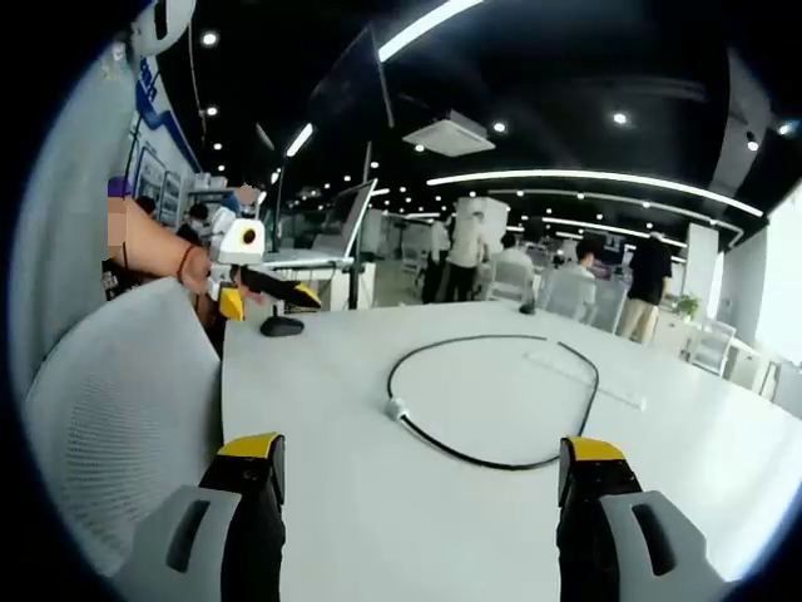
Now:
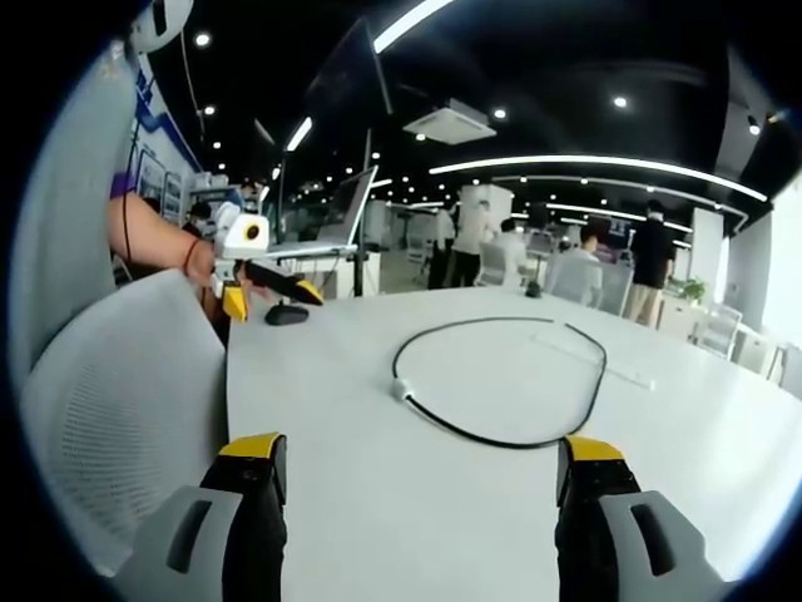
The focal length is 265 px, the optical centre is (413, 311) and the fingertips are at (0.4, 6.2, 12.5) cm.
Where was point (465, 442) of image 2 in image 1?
[459, 462]
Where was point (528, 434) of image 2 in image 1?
[521, 454]
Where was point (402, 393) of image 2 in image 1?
[397, 413]
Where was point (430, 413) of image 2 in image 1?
[424, 433]
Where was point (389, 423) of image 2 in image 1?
[383, 441]
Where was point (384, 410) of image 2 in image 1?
[378, 429]
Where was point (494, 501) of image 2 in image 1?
[487, 520]
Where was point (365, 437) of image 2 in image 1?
[359, 455]
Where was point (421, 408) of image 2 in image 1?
[416, 428]
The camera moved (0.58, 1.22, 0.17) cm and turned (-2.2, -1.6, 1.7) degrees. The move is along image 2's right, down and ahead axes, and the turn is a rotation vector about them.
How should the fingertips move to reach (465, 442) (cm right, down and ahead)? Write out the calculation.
Match in image 1: (459, 462)
Lens distortion: too large to triangulate
Depth by eye ≈ 24.5 cm
Right of the camera ≈ 5.4 cm
Down from the camera ≈ 13.3 cm
Offset = (right, down, depth) − fingertips = (5.4, 13.3, 24.5) − (0.4, 6.2, 12.5) = (5.0, 7.1, 12.0) cm
Between the fingers? no
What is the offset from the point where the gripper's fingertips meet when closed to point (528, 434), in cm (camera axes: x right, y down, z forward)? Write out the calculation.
Match in image 1: (521, 454)
Lens distortion: too large to triangulate
Depth by eye ≈ 25.3 cm
Right of the camera ≈ 12.8 cm
Down from the camera ≈ 13.7 cm
Offset = (right, down, depth) − fingertips = (12.8, 13.7, 25.3) − (0.4, 6.2, 12.5) = (12.4, 7.5, 12.8) cm
Between the fingers? no
